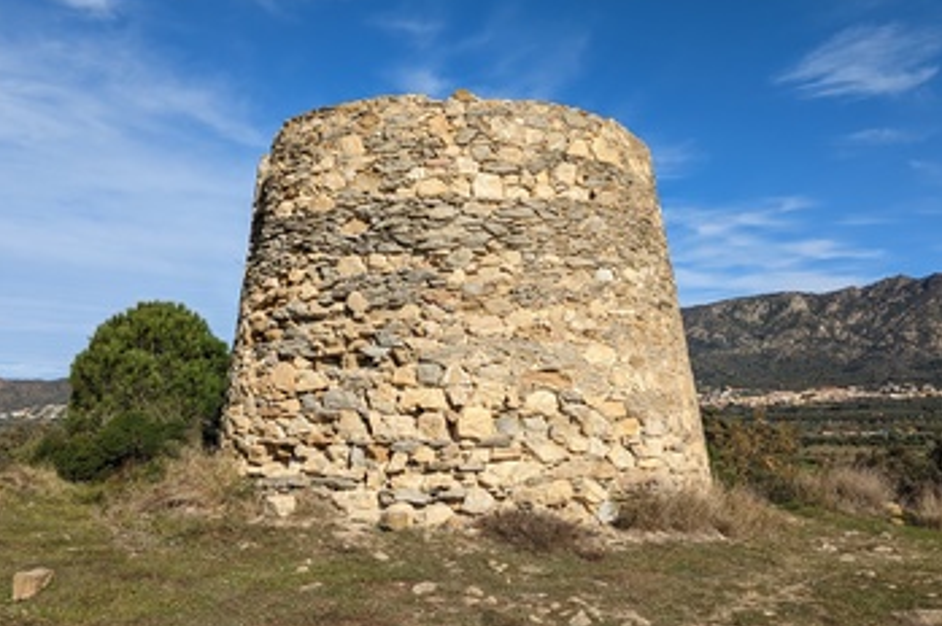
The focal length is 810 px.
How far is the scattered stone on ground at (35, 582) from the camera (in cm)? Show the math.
Edges: (11, 585), (53, 577)
True size ≈ 32.1 cm
Apparent size = sqrt((53 - 11)^2 + (585 - 577)^2) = 43 px
Depth = focal length * true size / apparent size = 810 * 32.1 / 43 = 604.7 cm
